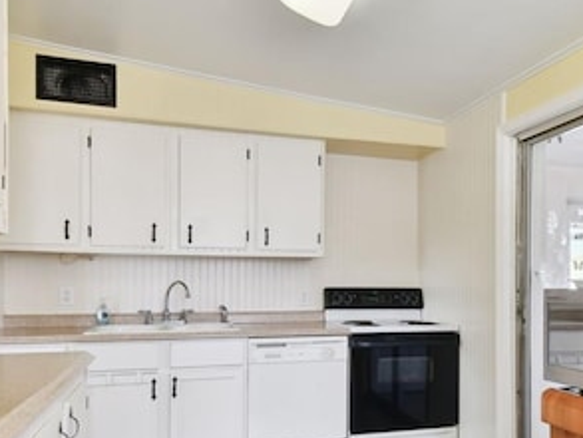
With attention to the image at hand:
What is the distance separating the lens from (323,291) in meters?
4.01

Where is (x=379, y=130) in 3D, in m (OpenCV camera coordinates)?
(0.63, -0.59, 3.82)

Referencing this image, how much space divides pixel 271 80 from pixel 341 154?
0.87m

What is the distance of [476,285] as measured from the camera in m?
3.31

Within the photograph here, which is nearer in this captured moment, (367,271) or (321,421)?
(321,421)

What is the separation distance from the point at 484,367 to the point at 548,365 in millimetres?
1419

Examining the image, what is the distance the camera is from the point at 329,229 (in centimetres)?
410

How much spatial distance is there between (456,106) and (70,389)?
2.87 metres

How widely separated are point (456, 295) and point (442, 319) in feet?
0.84

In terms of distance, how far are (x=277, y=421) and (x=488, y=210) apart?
184 cm

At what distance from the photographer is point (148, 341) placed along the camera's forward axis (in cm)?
313

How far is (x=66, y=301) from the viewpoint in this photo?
12.0ft

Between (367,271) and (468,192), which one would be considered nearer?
(468,192)

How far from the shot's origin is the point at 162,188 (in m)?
3.56

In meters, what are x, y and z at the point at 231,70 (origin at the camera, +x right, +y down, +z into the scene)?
(-0.33, -0.86, 3.50)

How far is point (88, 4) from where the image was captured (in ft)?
9.77

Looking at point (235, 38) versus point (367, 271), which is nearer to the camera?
point (235, 38)

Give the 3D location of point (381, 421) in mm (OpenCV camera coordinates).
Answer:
(588, 1317, 3316)

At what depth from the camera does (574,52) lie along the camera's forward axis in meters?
2.60

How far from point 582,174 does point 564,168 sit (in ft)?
0.47

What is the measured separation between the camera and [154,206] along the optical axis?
353 cm
